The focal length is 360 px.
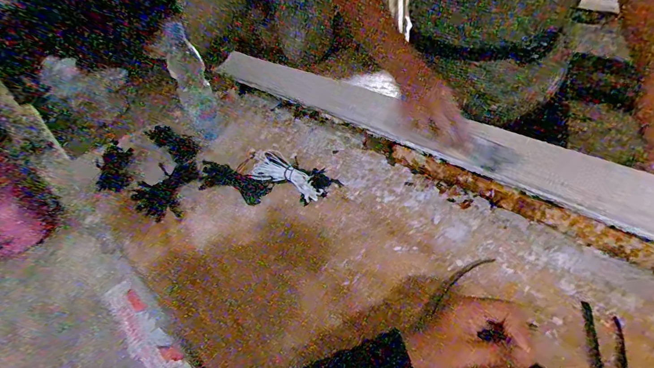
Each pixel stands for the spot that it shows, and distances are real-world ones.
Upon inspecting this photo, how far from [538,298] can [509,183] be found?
0.578 ft

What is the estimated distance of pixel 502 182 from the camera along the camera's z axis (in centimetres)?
54.8

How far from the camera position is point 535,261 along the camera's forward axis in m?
0.479

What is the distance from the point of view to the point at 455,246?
1.661 ft

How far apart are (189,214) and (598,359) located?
0.582 meters

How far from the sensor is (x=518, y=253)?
0.492 m

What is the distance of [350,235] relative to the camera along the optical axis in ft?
1.755

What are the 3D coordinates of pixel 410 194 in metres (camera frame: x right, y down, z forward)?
(0.139, 0.018, 0.596)

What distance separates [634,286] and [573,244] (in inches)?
3.04

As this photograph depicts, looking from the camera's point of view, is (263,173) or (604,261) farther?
(263,173)

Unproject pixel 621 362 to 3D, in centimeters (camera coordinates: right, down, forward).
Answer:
(30.9, 18.7, 37.5)

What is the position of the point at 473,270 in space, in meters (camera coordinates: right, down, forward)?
(0.194, 0.114, 0.473)

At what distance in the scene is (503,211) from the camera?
54.5 cm

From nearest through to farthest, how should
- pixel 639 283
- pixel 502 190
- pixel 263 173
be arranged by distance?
pixel 639 283, pixel 502 190, pixel 263 173

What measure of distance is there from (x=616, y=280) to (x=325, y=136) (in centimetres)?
51.1

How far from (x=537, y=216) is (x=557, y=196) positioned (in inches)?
1.51

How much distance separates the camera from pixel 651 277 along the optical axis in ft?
1.419

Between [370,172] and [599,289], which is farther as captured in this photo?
[370,172]

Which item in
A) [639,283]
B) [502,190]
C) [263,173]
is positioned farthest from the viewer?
[263,173]

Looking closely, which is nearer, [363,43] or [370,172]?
[363,43]

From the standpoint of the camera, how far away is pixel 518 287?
451mm

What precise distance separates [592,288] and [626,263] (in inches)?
2.28

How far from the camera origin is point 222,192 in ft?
2.009
